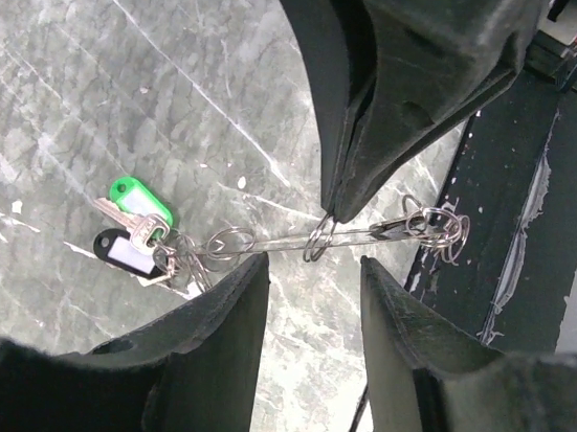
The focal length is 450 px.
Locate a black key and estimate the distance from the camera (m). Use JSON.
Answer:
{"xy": [126, 253], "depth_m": 0.303}

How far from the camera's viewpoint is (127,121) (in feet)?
1.050

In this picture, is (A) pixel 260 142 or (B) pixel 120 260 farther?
(A) pixel 260 142

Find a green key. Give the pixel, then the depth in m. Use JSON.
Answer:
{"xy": [139, 196], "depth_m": 0.308}

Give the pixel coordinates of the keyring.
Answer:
(312,247)

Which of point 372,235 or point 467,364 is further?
point 372,235

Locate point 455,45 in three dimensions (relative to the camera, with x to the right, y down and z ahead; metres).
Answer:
(0.023, -0.023, 0.060)

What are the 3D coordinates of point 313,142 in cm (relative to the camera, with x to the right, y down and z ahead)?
(1.9, -5.3, 32.8)

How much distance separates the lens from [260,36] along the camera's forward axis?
0.341m

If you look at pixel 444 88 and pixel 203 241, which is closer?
pixel 444 88

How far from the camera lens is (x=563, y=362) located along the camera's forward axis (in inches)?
1.25

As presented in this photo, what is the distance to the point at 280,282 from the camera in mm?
308

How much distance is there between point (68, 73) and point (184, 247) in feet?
0.476

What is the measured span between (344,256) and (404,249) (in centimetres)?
4.5

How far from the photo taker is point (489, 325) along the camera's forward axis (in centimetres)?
30.9

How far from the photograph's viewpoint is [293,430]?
0.956 feet

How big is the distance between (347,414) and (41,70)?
0.310 meters

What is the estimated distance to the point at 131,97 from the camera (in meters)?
0.323

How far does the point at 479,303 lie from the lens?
313mm

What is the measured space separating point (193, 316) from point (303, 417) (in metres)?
0.229
